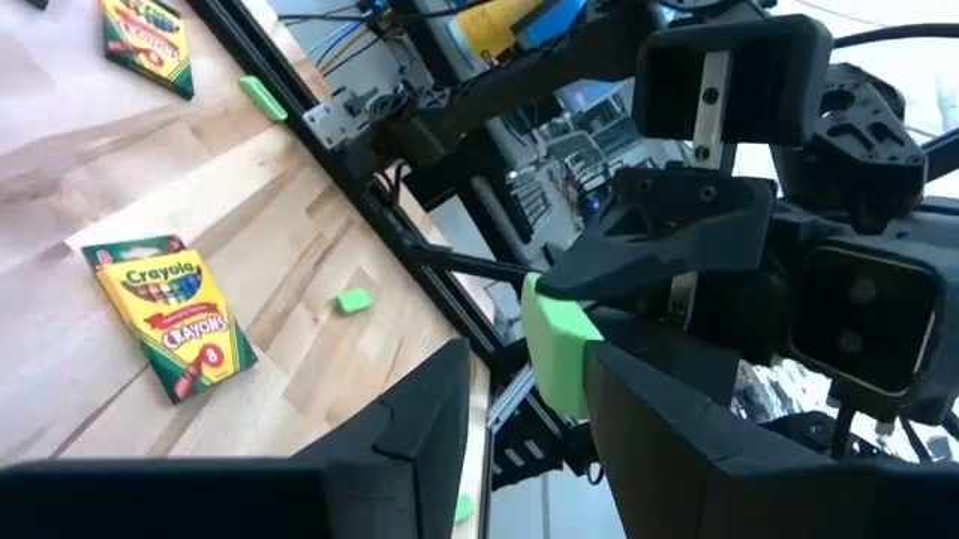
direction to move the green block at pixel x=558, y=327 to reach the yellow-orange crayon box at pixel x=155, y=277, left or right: left
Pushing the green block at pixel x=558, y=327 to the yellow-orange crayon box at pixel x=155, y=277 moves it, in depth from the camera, farther
